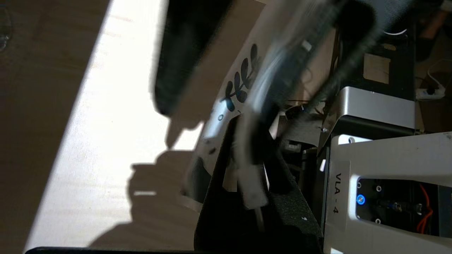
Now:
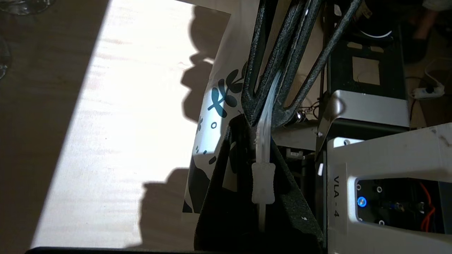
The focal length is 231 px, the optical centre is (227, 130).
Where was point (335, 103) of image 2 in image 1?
[343, 100]
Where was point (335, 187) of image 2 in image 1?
[336, 184]
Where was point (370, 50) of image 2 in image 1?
[383, 47]
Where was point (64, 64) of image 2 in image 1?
[70, 40]
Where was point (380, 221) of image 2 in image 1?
[377, 220]
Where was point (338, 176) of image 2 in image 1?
[340, 173]
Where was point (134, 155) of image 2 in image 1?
[140, 141]
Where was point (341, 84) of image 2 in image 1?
[351, 80]
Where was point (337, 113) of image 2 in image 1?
[344, 109]
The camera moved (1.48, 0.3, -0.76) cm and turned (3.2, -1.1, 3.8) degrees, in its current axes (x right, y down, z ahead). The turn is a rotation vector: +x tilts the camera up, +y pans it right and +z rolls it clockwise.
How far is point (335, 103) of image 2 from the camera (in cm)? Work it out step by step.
Match in image 1: (343, 100)
Lens distortion: small
Without the rotation = (343, 100) rotated by (-3.2, 1.1, -3.8) degrees = (346, 105)
Parallax in x = 346 - 335 = 11 px
Pixels from centre = 346 - 227 = 119 px
Depth = (focal length × move right - pixels from centre × move ahead) / parallax = (231 × 1.48 - 119 × (-0.76)) / 11 = (341.88 - (-90.44)) / 11 = 432.32 / 11 = 39.3 cm
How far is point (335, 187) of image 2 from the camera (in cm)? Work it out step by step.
Match in image 1: (336, 184)
Lens distortion: small
Without the rotation = (336, 184) rotated by (-3.2, 1.1, -3.8) degrees = (347, 191)
Parallax in x = 347 - 335 = 12 px
Pixels from centre = 347 - 227 = 120 px
Depth = (focal length × move right - pixels from centre × move ahead) / parallax = (231 × 1.48 - 120 × (-0.76)) / 12 = (341.88 - (-91.2)) / 12 = 433.08 / 12 = 36.1 cm
